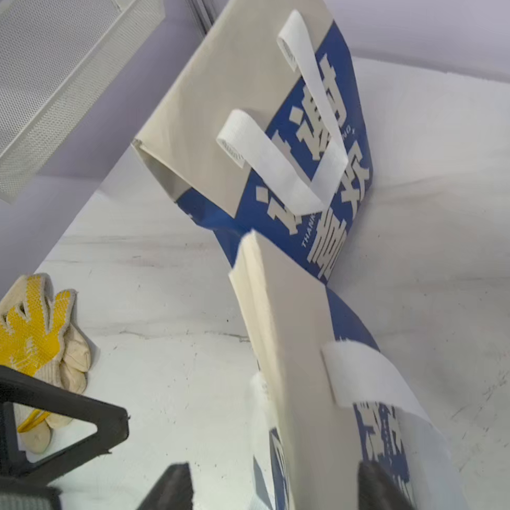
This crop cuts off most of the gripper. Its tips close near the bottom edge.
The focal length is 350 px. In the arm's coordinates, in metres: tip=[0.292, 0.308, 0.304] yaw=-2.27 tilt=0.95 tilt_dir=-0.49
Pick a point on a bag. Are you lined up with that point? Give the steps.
Bag: at (236, 146)
Where the gripper would land if lowered straight down: (354, 472)
Offset right in the picture ≈ -0.046 m
Offset up in the picture ≈ 0.194 m
Picture right, in the arm's axes = (cos(yaw), sin(yaw)) = (cos(-2.27), sin(-2.27)) = (-0.644, -0.765)
Picture up, in the arm's axes = (-sin(yaw), cos(yaw)) = (0.765, -0.644)
Move = offset right × picture right + offset up × picture up = -0.046 × (-0.644, -0.765) + 0.194 × (0.765, -0.644) = (0.178, -0.090) m
New position = tip + move = (0.292, 0.308) + (0.178, -0.090) = (0.470, 0.218) m
Distance to move = √(0.178² + (-0.090)²) = 0.199 m
Lined up (within 0.02 m)? 0.199 ≥ 0.02, so no
